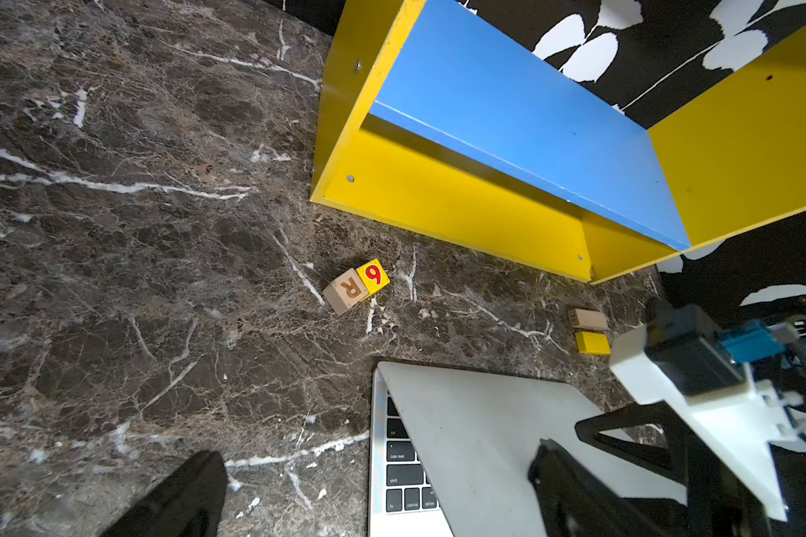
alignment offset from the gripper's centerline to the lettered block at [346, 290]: left 1.2 in and down 2.4 in
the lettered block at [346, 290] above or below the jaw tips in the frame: above
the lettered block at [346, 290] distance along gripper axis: 8.4 in
